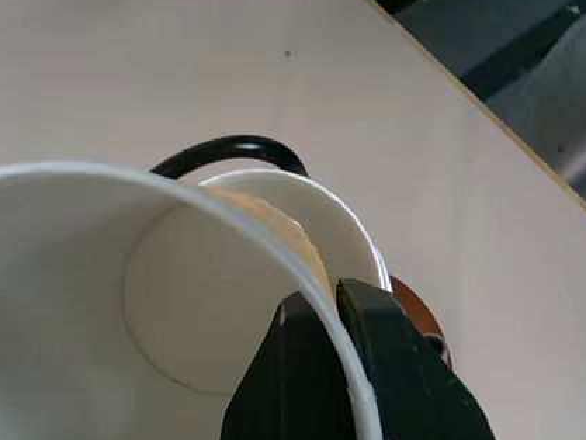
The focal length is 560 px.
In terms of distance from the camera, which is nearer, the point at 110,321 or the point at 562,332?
the point at 110,321

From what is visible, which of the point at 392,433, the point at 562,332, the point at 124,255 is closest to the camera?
the point at 392,433

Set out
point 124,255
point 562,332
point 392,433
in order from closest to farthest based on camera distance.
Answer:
point 392,433 → point 124,255 → point 562,332

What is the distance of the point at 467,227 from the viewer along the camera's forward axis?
25.1cm

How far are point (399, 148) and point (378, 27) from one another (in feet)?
0.234

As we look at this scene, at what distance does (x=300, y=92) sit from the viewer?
28.9cm

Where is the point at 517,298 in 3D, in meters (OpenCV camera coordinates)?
(0.095, 0.033, 0.237)

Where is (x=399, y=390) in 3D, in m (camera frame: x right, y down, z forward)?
(0.012, 0.020, 0.064)

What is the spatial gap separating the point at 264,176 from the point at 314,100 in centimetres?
14.0

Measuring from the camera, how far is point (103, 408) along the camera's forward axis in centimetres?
12.2

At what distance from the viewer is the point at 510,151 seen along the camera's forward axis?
0.852 ft

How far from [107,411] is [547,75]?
40.4 centimetres

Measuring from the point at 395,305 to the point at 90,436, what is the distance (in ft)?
0.260

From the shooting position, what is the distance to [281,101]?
0.288 m

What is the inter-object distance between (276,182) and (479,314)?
0.126 metres

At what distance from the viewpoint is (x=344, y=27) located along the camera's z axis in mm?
297

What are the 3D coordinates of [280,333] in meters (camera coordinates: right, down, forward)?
(-0.002, 0.015, 0.072)

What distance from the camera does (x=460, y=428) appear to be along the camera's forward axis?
0.061 meters

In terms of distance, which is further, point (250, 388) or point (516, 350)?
point (516, 350)

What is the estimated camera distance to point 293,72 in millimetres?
294

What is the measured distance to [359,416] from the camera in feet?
0.202

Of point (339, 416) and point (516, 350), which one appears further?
point (516, 350)

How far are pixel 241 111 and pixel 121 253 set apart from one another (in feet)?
0.601
